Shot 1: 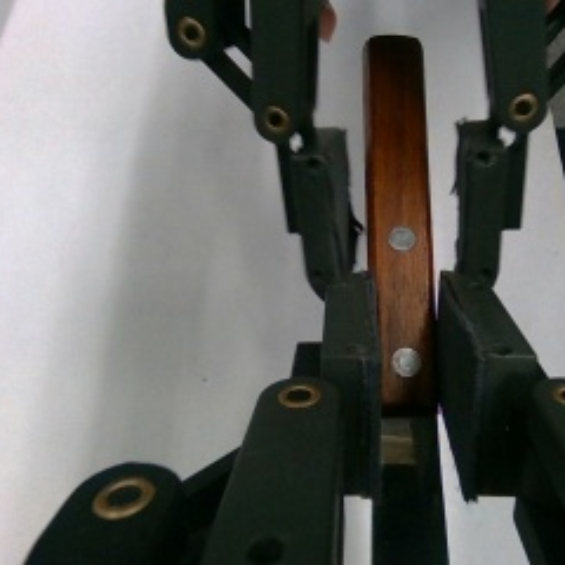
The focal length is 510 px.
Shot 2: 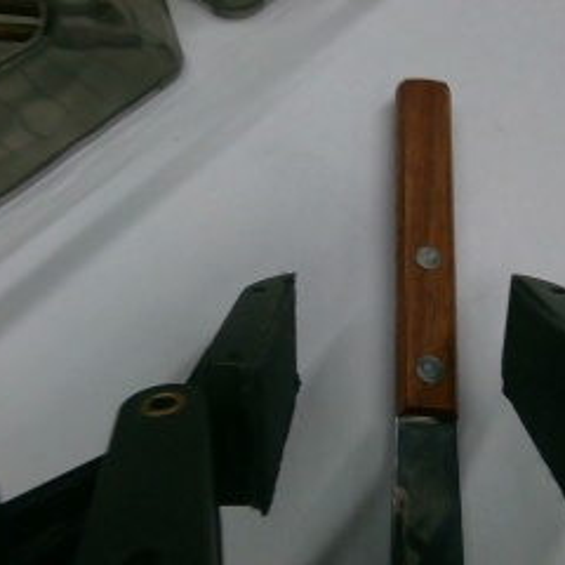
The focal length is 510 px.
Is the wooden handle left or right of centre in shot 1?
right
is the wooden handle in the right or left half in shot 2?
right
